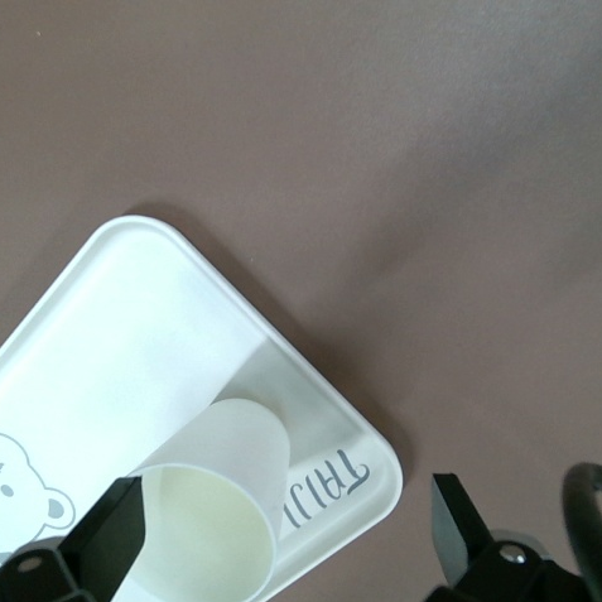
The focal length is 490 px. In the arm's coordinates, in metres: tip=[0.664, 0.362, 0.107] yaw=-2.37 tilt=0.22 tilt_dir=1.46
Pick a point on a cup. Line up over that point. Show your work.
Cup: pixel (183, 567)
Spot straight below the gripper: (331, 367)
Error right in the image ~ -0.058 m
Error up in the image ~ -0.073 m
Image right, in the arm's axes = (cos(yaw), sin(yaw)) = (cos(-2.37), sin(-2.37)) = (-0.717, -0.697)
Image up, in the arm's axes = (-sin(yaw), cos(yaw)) = (0.697, -0.717)
Move = error right * image right + error up * image up = -0.058 * (-0.717, -0.697) + (-0.073) * (0.697, -0.717) = (-0.009, 0.093) m
New position = tip + move = (0.664, 0.362) + (-0.009, 0.093) = (0.655, 0.455) m
Length of the move = sqrt((-0.009)**2 + 0.093**2) = 0.093 m
Lined up before the move (within 0.02 m)? 0.093 >= 0.02, so no
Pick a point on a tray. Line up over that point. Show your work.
Tray: pixel (138, 337)
Spot straight below the gripper: (331, 367)
Error right in the image ~ -0.106 m
Error up in the image ~ 0.014 m
Image right, in the arm's axes = (cos(yaw), sin(yaw)) = (cos(-2.37), sin(-2.37)) = (-0.717, -0.697)
Image up, in the arm's axes = (-sin(yaw), cos(yaw)) = (0.697, -0.717)
Move = error right * image right + error up * image up = -0.106 * (-0.717, -0.697) + 0.014 * (0.697, -0.717) = (0.086, 0.064) m
New position = tip + move = (0.664, 0.362) + (0.086, 0.064) = (0.750, 0.426) m
Length of the move = sqrt(0.086**2 + 0.064**2) = 0.107 m
Lined up before the move (within 0.02 m)? 0.107 >= 0.02, so no
